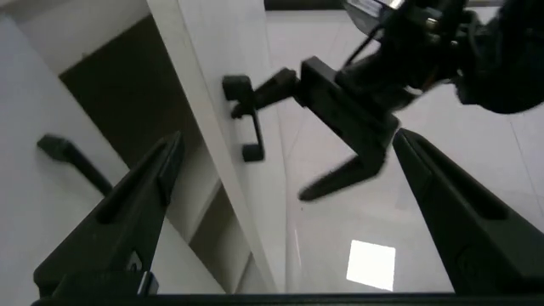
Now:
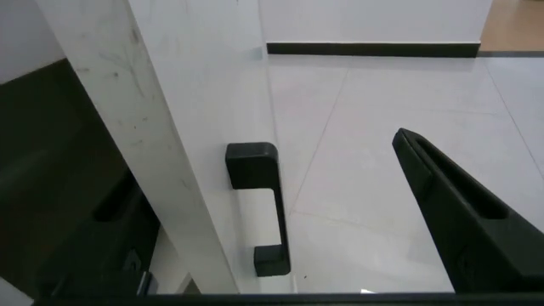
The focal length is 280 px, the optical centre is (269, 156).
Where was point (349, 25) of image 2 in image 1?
out of view
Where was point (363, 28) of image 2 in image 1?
out of view
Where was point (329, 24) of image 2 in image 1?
out of view
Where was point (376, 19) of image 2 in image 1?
out of view
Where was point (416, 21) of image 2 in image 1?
out of view
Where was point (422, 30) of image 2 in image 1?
out of view
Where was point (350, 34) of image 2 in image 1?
out of view
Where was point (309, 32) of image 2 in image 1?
out of view
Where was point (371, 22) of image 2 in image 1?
out of view
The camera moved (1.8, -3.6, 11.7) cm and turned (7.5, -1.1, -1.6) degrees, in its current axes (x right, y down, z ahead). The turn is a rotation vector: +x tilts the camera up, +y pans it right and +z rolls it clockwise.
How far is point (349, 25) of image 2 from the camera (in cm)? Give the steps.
In image 1: out of view, so can't triangulate
Estimated depth ≈ 148.9 cm
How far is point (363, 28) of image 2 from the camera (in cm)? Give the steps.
In image 1: out of view, so can't triangulate
Estimated depth ≈ 149.0 cm
